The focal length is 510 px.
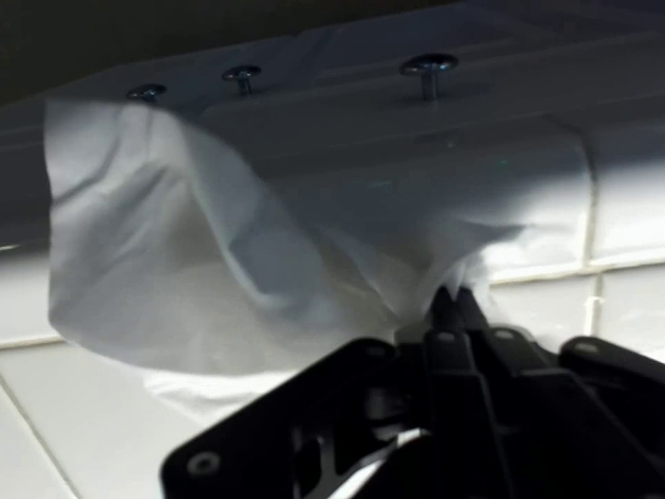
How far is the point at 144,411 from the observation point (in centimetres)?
20.5

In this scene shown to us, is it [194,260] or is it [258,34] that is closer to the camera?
[194,260]

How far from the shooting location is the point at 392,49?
1.571ft

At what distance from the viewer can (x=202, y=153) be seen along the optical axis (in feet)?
0.527

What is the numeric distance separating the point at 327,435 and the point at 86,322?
10.0 cm

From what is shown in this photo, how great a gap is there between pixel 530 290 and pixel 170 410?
0.473 feet

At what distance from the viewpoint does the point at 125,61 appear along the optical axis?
102.3cm

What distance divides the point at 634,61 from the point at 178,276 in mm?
259

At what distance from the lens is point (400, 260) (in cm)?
15.6

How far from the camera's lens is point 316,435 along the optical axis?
9.9 cm

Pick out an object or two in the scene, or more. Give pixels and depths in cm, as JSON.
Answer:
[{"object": "thin white sheet", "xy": [188, 305], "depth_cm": 16.6}]

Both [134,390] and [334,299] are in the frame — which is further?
[134,390]

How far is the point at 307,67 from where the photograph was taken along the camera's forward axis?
465 millimetres

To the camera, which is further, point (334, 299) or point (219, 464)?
point (334, 299)

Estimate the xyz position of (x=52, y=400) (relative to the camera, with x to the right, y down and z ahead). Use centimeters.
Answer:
(-11.0, 6.0, 20.6)

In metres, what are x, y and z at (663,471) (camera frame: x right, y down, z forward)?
(0.049, 0.033, 0.073)

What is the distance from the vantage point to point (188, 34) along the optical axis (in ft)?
3.257

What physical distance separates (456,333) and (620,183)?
0.069 meters
